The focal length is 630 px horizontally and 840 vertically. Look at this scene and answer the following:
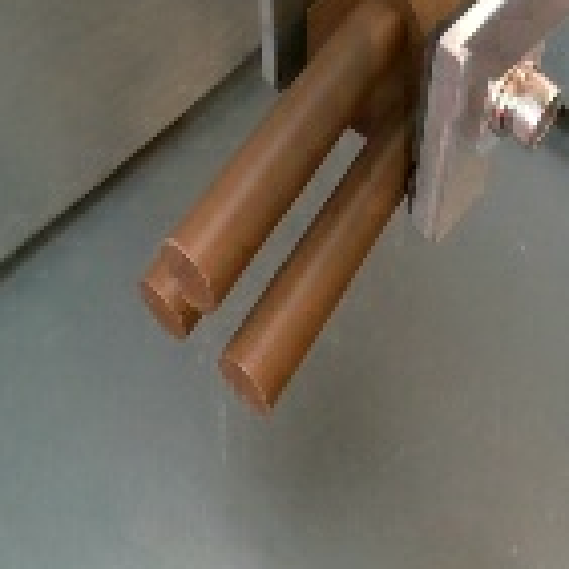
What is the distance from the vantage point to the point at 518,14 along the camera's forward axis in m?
0.110

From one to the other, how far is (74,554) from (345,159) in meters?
0.152

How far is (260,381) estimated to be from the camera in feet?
0.375

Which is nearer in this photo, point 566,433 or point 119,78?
point 566,433

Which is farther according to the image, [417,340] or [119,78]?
[119,78]

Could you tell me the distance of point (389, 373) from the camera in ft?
0.738

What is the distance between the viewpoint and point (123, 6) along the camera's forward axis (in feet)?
0.830

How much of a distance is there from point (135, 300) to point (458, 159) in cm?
15.1

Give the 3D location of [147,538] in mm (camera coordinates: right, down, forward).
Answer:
(-43, 60, 203)

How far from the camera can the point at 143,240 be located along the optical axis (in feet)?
0.826

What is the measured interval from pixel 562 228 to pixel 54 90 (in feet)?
0.671

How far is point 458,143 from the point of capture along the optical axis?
118 millimetres

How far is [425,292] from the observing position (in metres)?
0.239

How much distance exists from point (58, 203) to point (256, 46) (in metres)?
0.101

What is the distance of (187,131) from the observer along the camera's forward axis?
27.5 centimetres

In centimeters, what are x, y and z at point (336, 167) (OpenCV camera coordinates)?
(2.2, -3.7, 26.6)

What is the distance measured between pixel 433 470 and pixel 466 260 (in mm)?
67

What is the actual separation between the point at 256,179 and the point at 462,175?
43mm

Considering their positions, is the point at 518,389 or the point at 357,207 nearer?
the point at 357,207

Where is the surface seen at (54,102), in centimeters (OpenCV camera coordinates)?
(-8.7, -5.2, 24.4)

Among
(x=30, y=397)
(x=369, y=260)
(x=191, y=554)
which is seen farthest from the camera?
(x=369, y=260)

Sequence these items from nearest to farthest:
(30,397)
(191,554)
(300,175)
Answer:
(300,175) → (191,554) → (30,397)

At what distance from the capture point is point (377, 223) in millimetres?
132
